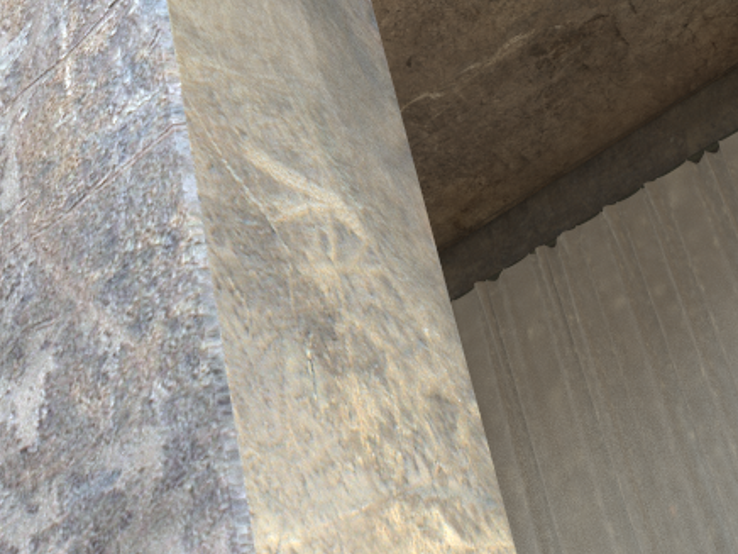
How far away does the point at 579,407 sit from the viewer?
11.7m

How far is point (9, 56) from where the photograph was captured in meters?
2.17

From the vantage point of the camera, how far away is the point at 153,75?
1.92 meters

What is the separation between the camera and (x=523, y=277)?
12633mm

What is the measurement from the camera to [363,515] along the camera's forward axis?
171 cm

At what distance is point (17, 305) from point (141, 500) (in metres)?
0.42

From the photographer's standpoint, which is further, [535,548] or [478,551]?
[535,548]

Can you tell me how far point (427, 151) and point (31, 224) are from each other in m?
10.6

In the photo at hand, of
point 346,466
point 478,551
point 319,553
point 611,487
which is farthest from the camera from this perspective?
point 611,487

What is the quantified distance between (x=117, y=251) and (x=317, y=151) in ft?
1.42

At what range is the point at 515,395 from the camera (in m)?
12.2

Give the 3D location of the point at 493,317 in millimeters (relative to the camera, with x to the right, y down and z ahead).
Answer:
(1016, 352, 12634)

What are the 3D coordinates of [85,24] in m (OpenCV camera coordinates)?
(-0.39, -0.34, 2.07)

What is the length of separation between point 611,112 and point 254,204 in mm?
10973

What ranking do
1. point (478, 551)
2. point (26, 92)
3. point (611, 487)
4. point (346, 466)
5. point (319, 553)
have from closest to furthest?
point (319, 553)
point (346, 466)
point (478, 551)
point (26, 92)
point (611, 487)

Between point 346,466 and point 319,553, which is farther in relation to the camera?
point 346,466

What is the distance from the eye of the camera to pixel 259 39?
86.2 inches

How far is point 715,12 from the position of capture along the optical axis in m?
12.0

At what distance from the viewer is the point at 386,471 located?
182cm

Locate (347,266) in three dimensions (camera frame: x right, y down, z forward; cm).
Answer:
(-3, -1, 204)

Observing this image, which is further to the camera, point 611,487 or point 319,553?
point 611,487

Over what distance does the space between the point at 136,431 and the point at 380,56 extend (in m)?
1.11

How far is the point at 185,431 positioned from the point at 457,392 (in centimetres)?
62
